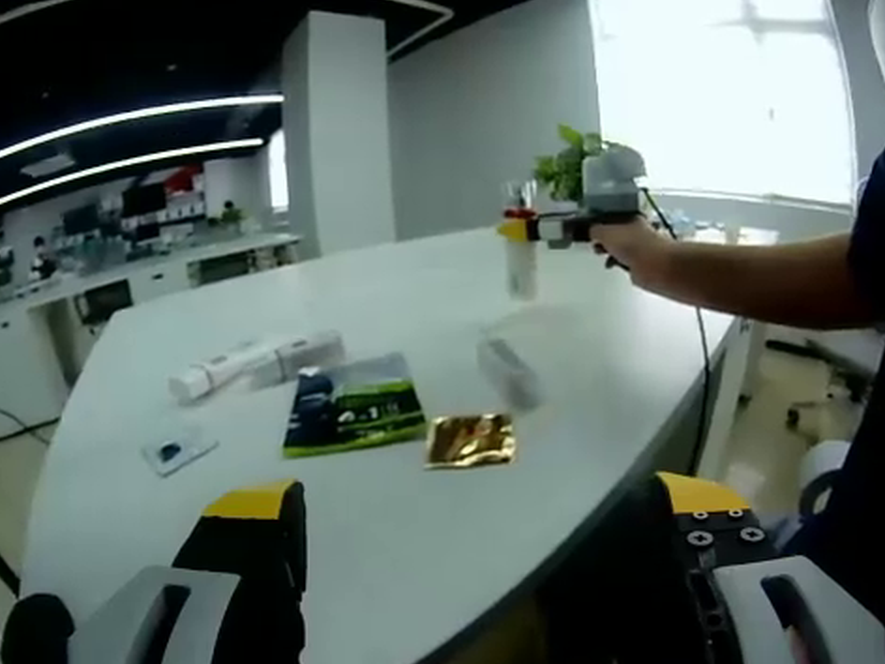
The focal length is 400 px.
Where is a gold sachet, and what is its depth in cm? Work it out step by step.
Position in the image: (471, 441)
Edge pixels: (428, 444), (514, 437)
Size in pixels = √((514 - 428)² + (444 - 437)²) = 86 px
True size ≈ 6.3 cm
Depth = focal length · true size / size in pixels = 400 · 6.3 / 86 = 29.3 cm
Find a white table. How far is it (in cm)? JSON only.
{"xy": [415, 561], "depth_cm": 17.7}
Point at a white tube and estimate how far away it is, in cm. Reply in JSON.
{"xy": [227, 368], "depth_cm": 38.0}
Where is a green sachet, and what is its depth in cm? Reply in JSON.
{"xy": [353, 406], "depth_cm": 33.4}
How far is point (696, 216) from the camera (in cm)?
214.7
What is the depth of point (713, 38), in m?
1.713
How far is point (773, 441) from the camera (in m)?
1.230
